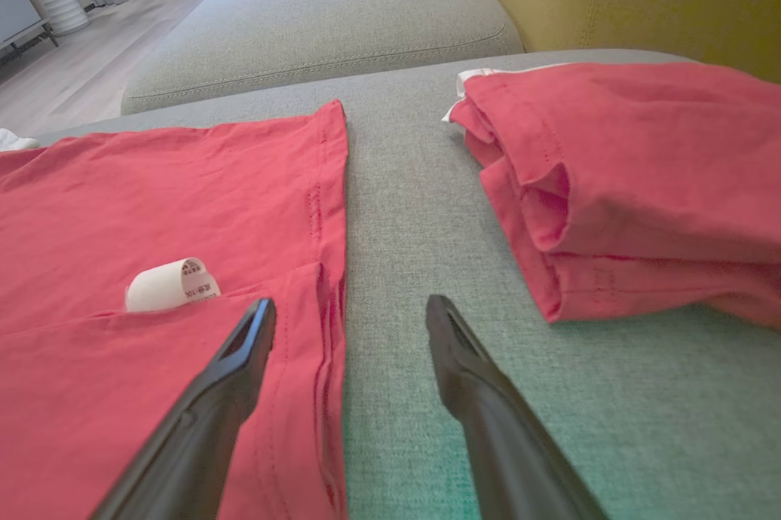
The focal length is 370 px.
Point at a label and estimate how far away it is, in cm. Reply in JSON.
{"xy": [171, 285], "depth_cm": 14.1}
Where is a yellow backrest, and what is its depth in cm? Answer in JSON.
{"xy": [653, 15], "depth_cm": 34.0}
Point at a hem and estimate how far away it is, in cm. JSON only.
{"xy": [329, 227], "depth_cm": 16.3}
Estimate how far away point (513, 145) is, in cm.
13.4
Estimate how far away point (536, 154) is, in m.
0.128
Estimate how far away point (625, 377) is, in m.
0.114
